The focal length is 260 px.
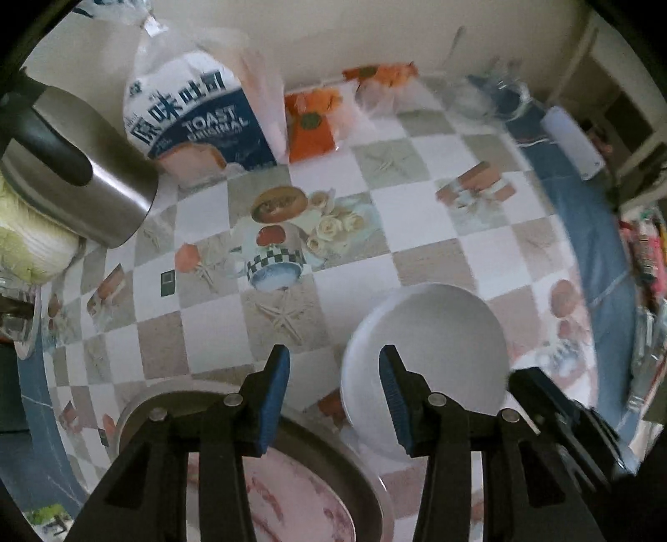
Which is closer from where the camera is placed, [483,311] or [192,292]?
[483,311]

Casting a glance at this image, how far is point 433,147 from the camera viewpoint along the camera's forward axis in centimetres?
23.0

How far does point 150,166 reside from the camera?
0.780 feet

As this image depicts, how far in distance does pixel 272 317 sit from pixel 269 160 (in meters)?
0.150

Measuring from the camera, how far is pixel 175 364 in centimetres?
20.2

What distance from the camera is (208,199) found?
0.234 m

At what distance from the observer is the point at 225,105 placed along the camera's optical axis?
0.142 meters

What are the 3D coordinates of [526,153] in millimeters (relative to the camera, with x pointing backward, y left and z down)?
(-224, -250, -171)

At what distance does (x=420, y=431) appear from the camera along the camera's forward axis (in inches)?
2.65

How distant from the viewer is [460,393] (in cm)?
15.2

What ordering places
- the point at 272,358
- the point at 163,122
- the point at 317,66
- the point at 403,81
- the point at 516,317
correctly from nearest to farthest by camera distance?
the point at 272,358, the point at 163,122, the point at 516,317, the point at 403,81, the point at 317,66

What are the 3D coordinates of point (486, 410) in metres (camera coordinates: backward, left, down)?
(-0.134, -0.103, 0.083)

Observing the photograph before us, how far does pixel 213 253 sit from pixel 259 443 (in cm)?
19.6

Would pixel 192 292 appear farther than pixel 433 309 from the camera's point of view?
Yes

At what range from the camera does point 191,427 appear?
0.068m

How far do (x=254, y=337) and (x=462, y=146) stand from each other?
0.291 m

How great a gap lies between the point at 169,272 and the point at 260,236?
0.105 metres

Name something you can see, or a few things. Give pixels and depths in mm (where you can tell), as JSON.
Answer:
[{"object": "checkered desk", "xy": [417, 267], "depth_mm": 206}, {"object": "toast bag", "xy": [196, 121], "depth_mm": 147}, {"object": "patterned plate", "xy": [292, 492], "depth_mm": 146}, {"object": "steel flask", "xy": [84, 175]}, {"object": "white bowl", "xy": [425, 359], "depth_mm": 167}]
